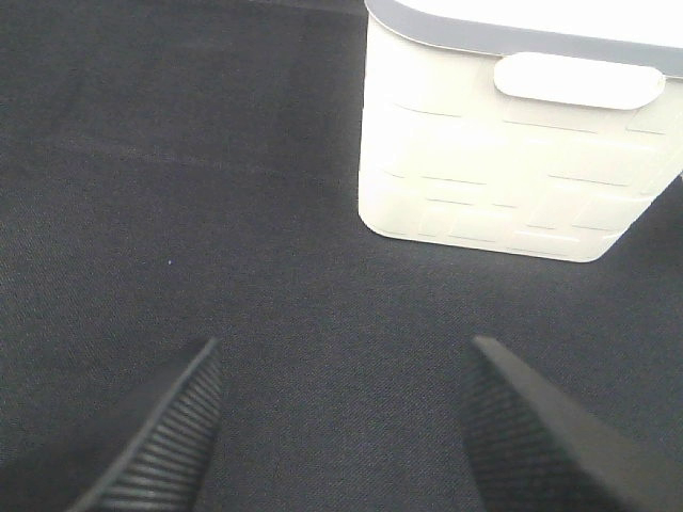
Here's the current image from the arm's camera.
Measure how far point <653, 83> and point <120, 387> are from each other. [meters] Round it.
0.37 m
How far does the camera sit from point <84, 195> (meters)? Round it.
0.46 m
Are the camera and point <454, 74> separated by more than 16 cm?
yes
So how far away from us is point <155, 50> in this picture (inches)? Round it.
23 in
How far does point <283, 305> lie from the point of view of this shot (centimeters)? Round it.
41 cm
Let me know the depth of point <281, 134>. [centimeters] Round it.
53 cm
